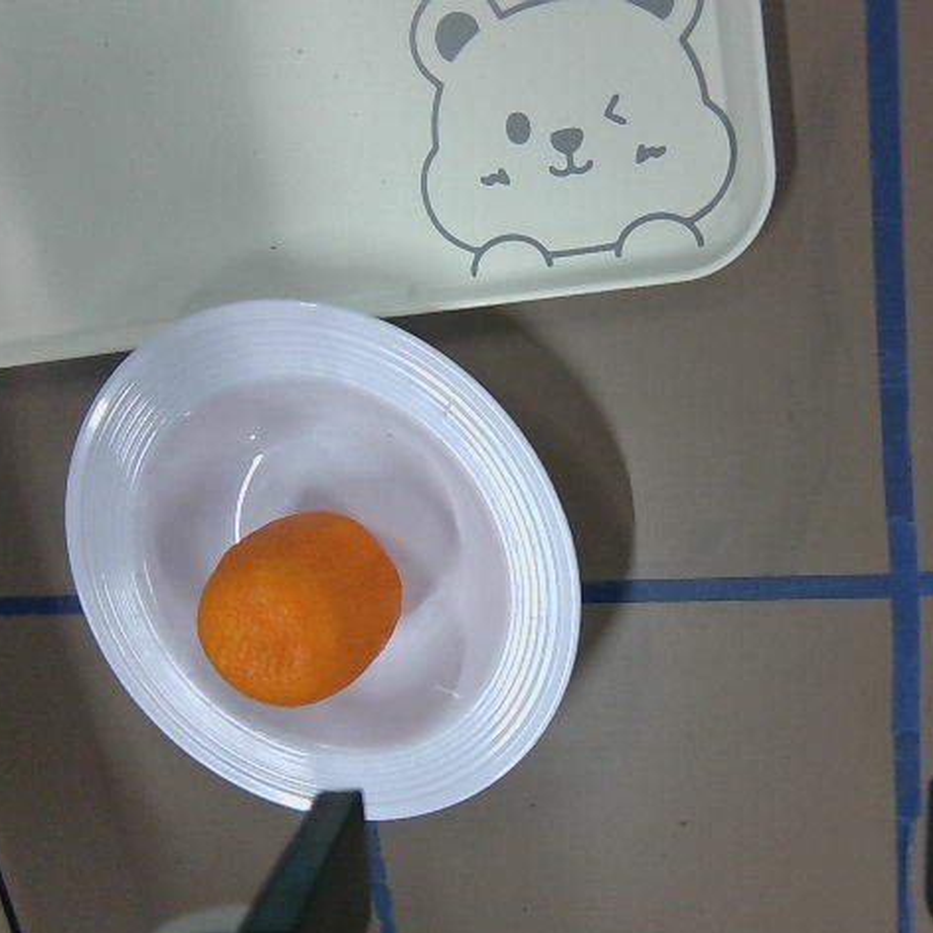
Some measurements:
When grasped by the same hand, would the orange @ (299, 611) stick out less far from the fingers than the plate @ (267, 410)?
Yes.
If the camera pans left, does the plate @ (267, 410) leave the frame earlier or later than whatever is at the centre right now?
Later.
